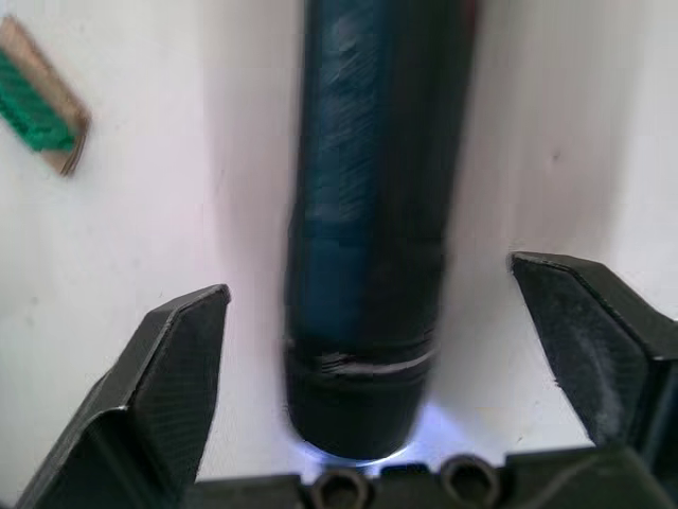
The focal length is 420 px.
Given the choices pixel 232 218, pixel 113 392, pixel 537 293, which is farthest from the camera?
pixel 232 218

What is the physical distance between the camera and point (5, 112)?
12.7cm

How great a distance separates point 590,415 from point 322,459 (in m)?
0.062

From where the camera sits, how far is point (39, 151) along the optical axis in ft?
0.430

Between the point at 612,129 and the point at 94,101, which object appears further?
the point at 94,101

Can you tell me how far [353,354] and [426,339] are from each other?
0.017 m

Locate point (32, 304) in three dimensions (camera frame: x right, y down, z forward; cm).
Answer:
(-13.0, 2.3, 17.1)

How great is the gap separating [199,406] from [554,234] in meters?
0.087

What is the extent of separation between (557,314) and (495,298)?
0.020m

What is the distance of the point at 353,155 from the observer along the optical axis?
77mm

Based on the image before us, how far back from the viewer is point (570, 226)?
0.096 metres

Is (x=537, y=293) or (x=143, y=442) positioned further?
(x=537, y=293)

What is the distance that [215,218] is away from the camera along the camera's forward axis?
0.128m

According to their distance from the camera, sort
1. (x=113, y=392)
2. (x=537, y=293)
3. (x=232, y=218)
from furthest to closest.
(x=232, y=218), (x=537, y=293), (x=113, y=392)

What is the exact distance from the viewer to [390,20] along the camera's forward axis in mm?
75

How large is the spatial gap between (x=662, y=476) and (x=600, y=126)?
2.69 inches

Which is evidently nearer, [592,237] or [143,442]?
[143,442]

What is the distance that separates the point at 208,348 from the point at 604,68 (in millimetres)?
105

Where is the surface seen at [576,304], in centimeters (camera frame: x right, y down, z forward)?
(4.3, 1.0, 7.6)

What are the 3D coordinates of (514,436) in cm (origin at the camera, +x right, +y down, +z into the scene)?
(4.3, 4.6, 10.2)

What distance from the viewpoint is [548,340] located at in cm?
8.7

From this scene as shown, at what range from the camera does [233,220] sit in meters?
0.126

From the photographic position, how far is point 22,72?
5.01 inches
